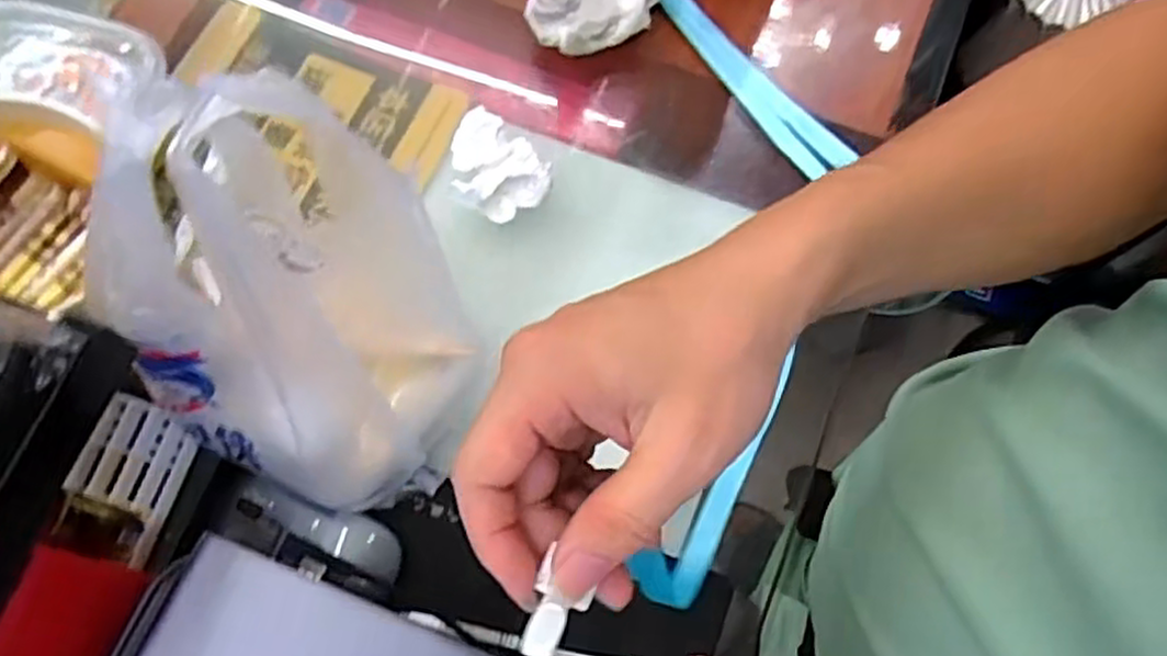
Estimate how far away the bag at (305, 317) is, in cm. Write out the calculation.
Edge pixels: (282, 73), (282, 486)
Physical span ≈ 17.8 cm
Apparent span = 486 − 73 = 413 px
Focal length ≈ 810 px
Distance = focal length × physical span ÷ apparent span = 810 × 17.8 ÷ 413 = 34.9 cm
